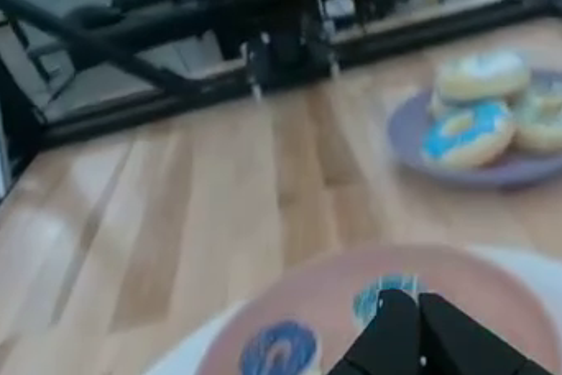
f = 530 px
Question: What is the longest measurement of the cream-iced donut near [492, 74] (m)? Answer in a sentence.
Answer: End to end, the cream-iced donut near [492, 74] spans about 0.076 m.

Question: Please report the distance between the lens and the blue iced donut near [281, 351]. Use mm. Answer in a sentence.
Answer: The camera sees the blue iced donut near [281, 351] at a depth of 303 mm.

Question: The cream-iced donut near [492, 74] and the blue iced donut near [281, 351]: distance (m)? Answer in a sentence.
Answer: The distance separating the cream-iced donut near [492, 74] and the blue iced donut near [281, 351] is roughly 0.277 m.

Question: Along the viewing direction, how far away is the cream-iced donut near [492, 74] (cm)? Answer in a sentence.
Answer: The camera is separated from the cream-iced donut near [492, 74] by 43.1 cm.

